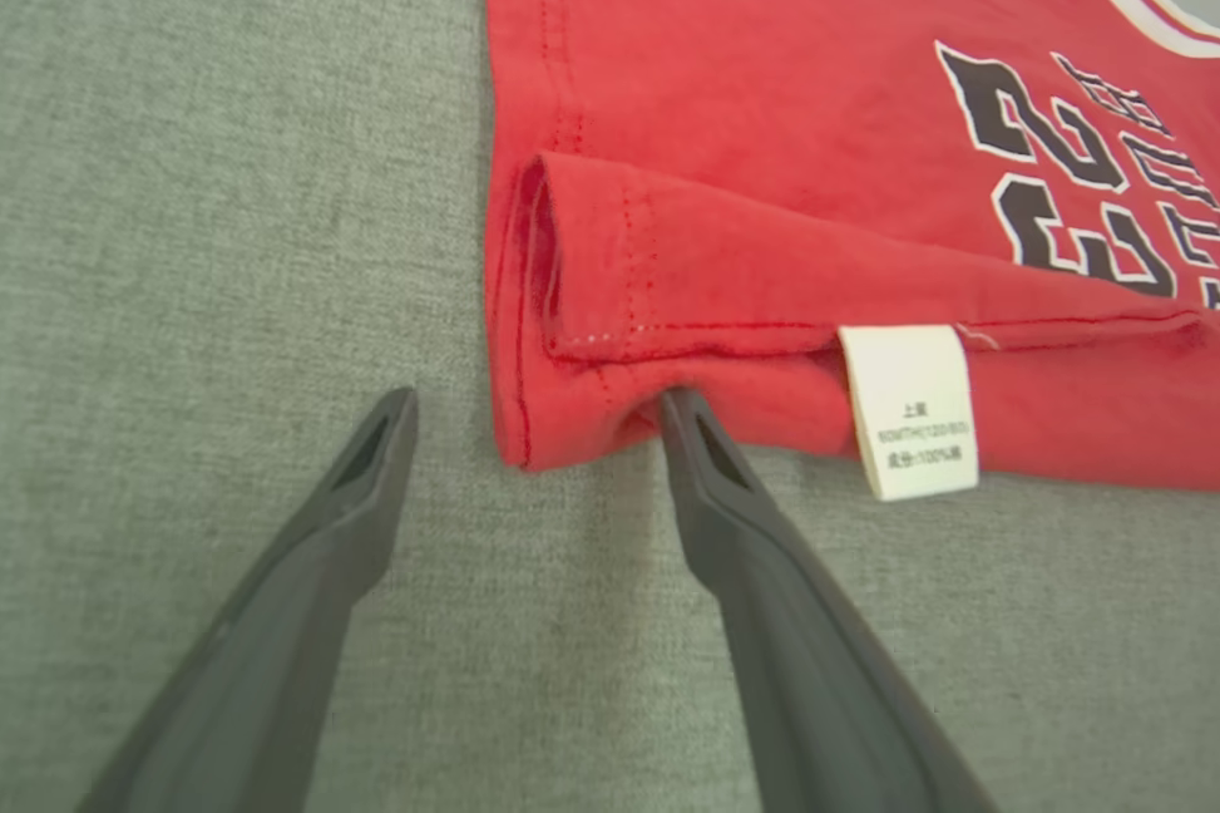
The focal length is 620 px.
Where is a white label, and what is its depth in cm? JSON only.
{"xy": [903, 359], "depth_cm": 10.8}
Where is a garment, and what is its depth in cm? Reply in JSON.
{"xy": [869, 114], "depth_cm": 14.9}
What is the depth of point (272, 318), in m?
0.09
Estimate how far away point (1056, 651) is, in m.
0.12
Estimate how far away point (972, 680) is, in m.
0.12
